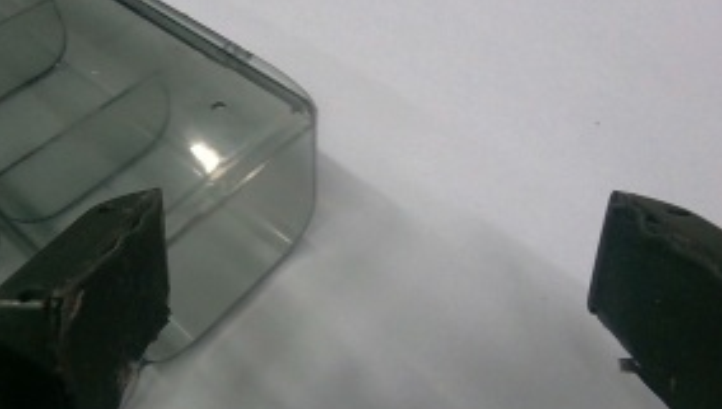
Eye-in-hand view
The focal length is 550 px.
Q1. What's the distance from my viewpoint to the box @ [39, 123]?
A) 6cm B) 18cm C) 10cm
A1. B) 18cm

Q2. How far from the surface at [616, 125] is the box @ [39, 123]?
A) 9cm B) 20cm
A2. B) 20cm

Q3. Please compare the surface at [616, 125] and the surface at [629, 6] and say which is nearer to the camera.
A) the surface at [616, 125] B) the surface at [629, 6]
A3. A) the surface at [616, 125]

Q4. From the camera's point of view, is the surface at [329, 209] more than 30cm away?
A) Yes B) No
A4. B) No

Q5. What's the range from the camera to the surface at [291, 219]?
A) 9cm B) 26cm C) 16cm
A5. C) 16cm

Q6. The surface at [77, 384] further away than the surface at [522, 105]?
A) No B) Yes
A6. A) No

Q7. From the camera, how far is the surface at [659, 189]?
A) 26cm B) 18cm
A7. B) 18cm

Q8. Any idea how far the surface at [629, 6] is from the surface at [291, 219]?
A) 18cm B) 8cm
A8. A) 18cm

